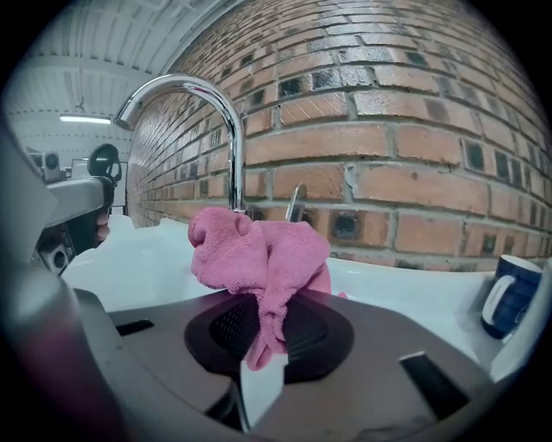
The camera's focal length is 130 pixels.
In this picture, how far from the camera is the surface at (278,318)?
A) 0.042 m
B) 0.088 m
B
Can you tell how far the surface at (209,124) is from the camera?
A) 1.199 m
B) 0.292 m
C) 0.468 m
D) 0.749 m
B
Give me the depth of the surface at (256,262).
A) 0.096 m
B) 0.361 m
C) 0.186 m
A
How far off is the surface at (178,226) from whoever took this picture?
A) 0.396 m
B) 0.256 m
A
How long would a straight line from the surface at (385,243) to the surface at (317,229) be?
A) 0.033 m
B) 0.099 m
C) 0.057 m
D) 0.171 m
B
Estimate depth: the surface at (159,211).
A) 0.548 m
B) 0.281 m
C) 1.066 m
A
